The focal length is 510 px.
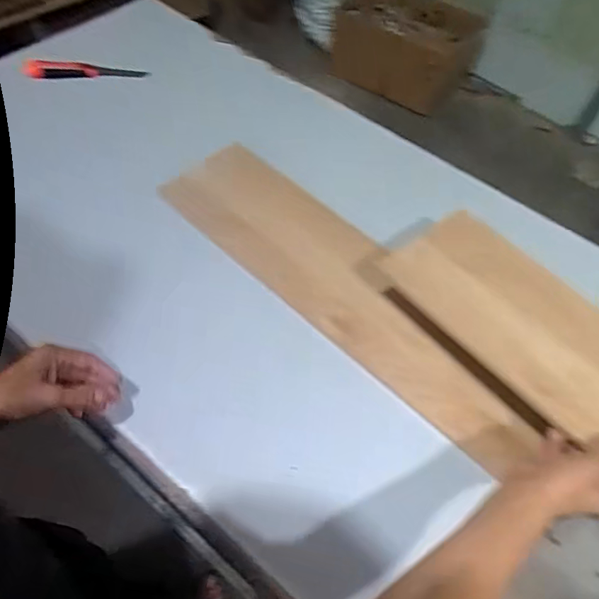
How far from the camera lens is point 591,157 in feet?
7.480

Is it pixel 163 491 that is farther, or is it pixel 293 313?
pixel 293 313

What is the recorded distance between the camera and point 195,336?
0.708 metres

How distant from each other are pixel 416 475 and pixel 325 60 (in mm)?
2424

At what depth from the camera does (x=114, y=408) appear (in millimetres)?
602

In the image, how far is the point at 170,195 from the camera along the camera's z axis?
822mm

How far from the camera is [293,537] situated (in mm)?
550

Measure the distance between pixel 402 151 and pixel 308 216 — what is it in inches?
11.70

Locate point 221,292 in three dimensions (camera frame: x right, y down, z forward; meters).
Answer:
(-0.115, -0.010, 0.749)

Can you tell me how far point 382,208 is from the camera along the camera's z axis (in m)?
1.002

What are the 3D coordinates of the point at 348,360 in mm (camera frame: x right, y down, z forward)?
(66, 83, 684)

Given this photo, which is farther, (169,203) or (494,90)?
(494,90)

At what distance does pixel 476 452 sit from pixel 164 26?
3.043 ft

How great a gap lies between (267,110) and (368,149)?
216 millimetres

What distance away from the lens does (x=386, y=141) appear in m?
0.973

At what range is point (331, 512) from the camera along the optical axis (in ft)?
1.845

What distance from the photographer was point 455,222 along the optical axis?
0.712 metres

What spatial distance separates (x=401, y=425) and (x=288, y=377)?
0.156 m

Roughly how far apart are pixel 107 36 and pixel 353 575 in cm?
95.7

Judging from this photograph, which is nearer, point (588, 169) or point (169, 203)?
point (169, 203)

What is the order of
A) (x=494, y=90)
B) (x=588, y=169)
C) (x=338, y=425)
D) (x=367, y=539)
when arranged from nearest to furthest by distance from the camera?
(x=367, y=539), (x=338, y=425), (x=588, y=169), (x=494, y=90)

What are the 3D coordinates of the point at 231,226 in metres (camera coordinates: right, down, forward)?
(-0.106, -0.114, 0.787)

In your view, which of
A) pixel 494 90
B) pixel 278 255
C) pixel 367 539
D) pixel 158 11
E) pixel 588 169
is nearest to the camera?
pixel 367 539
